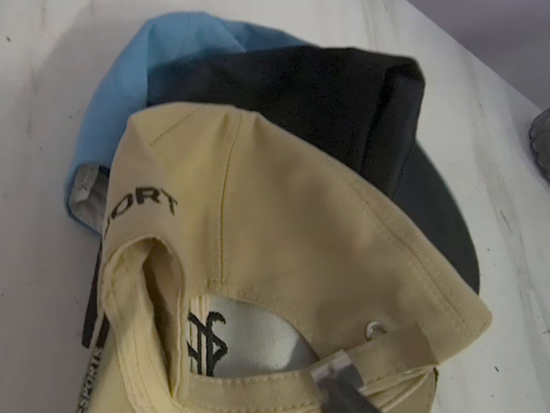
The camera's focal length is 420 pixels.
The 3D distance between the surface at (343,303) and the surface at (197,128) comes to 113 millimeters.
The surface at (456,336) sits 229 millimeters from the camera.
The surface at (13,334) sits 190 millimeters from the camera.
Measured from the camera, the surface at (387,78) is 258 millimeters away.
